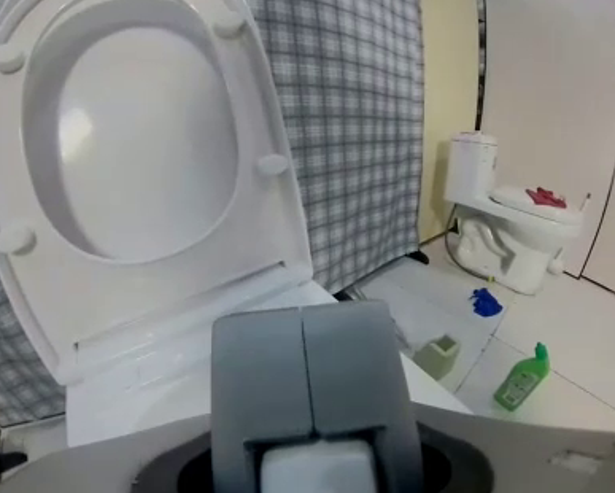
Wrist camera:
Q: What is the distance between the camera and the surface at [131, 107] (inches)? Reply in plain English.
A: The camera sees the surface at [131, 107] at a depth of 9.1 in.
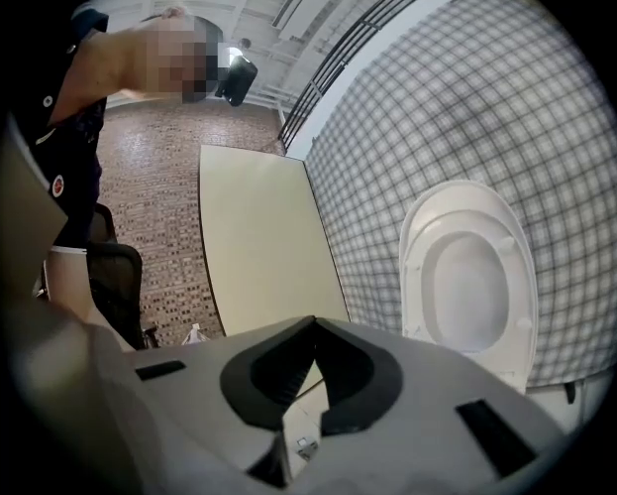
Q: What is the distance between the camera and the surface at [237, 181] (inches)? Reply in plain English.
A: The camera sees the surface at [237, 181] at a depth of 34.7 in.
